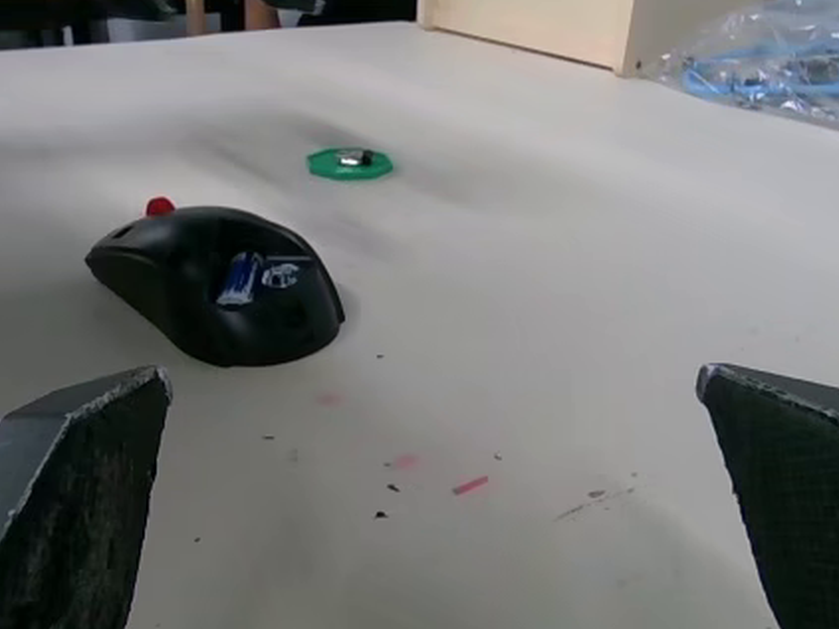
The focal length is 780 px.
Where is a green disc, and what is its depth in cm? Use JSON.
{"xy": [336, 163], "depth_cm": 43.9}
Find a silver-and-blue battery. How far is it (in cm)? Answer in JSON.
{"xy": [248, 266], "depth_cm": 26.1}
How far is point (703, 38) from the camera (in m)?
0.658
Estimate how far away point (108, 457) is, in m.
0.082
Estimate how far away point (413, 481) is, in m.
0.203
